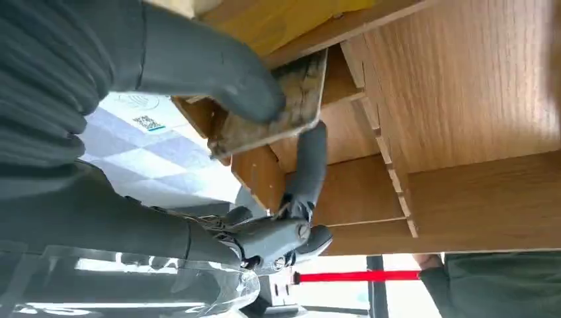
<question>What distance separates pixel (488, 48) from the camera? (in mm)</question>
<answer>Looks like 152 mm.</answer>
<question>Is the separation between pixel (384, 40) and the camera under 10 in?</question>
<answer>Yep</answer>
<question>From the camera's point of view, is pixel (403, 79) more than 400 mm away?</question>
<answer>Nope</answer>
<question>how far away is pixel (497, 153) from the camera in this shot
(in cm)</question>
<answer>Roughly 19.6 cm from the viewpoint.</answer>
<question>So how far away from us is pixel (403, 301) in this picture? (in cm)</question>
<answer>It's about 285.3 cm away.</answer>
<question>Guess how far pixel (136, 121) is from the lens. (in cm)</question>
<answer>26.0 cm from the camera.</answer>
